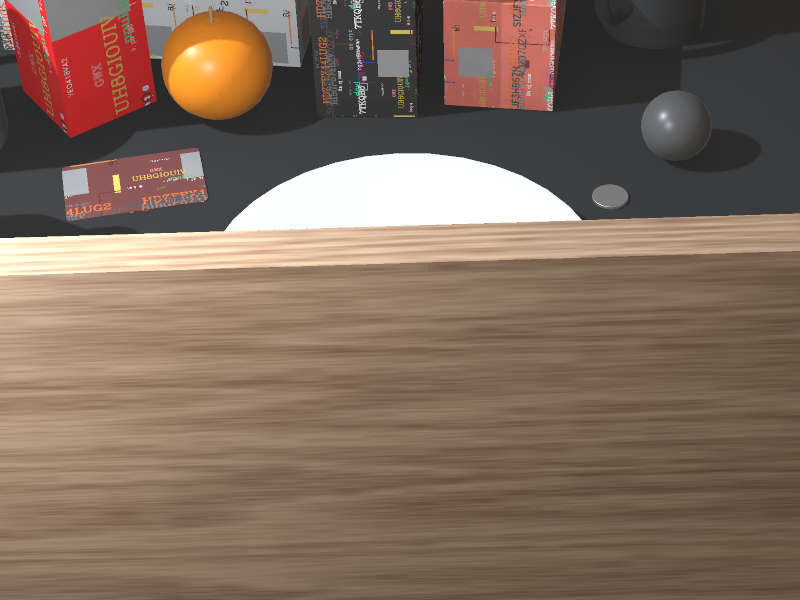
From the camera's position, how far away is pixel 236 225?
1.015m

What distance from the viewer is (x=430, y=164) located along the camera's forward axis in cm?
105.4

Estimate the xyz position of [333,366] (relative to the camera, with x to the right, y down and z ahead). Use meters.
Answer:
(-0.024, 0.024, 0.636)

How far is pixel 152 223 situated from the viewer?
104.6 cm

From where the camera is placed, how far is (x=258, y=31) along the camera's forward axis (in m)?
1.100

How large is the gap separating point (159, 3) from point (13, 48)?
116mm

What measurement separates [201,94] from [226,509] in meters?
0.450

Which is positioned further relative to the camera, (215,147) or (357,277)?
(215,147)

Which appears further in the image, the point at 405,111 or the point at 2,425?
the point at 405,111

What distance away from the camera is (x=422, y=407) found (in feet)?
2.135

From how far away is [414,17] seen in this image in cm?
106.5

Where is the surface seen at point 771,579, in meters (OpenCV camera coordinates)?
(0.154, 0.116, 0.723)

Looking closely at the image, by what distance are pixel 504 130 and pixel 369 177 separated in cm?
10.6

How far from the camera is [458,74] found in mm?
1107

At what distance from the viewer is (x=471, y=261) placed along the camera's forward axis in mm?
602

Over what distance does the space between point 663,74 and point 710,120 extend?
9.5 cm

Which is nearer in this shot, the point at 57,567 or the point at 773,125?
the point at 57,567
